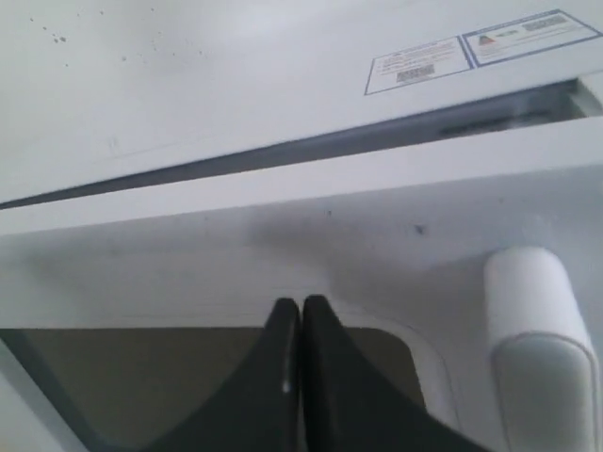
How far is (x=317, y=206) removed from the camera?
0.456 ft

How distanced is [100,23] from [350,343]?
1.668 feet

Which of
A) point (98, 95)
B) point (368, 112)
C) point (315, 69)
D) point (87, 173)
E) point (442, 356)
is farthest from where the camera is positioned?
point (98, 95)

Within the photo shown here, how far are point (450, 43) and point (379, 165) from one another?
0.130m

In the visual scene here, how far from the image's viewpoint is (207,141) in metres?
0.218

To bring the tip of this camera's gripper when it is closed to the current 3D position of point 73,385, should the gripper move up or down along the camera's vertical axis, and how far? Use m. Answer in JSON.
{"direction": "down", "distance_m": 0.075}

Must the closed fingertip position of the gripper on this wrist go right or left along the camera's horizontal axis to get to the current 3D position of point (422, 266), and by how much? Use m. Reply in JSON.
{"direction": "right", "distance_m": 0.036}

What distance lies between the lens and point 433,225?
12.9 centimetres

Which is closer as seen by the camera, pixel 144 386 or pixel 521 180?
pixel 521 180

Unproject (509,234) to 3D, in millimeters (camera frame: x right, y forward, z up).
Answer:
(55, 124, -7)

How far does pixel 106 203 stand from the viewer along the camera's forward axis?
18.3 centimetres

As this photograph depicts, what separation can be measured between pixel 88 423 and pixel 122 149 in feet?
0.587

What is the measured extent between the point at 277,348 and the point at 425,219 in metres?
0.061

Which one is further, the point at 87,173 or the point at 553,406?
the point at 87,173

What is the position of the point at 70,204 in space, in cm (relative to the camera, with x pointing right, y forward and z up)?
(-9.4, 19.2, 0.1)

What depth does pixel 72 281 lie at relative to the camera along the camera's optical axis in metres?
0.197

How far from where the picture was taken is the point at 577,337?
0.096 meters

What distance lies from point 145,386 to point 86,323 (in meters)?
0.072

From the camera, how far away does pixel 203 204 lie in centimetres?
15.9

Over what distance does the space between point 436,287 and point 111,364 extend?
19.8 centimetres

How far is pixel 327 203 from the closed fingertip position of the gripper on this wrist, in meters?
0.038

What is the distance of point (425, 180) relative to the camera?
128 mm

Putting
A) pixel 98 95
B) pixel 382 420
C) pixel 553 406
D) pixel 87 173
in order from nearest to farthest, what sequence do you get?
pixel 382 420 → pixel 553 406 → pixel 87 173 → pixel 98 95

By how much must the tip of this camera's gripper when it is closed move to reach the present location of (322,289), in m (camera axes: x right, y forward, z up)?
(0.008, 0.031, 0.005)

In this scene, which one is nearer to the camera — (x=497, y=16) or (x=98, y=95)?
(x=497, y=16)

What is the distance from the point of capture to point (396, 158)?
0.145 meters

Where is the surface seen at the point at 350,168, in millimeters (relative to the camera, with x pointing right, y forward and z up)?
(16, 149, 13)
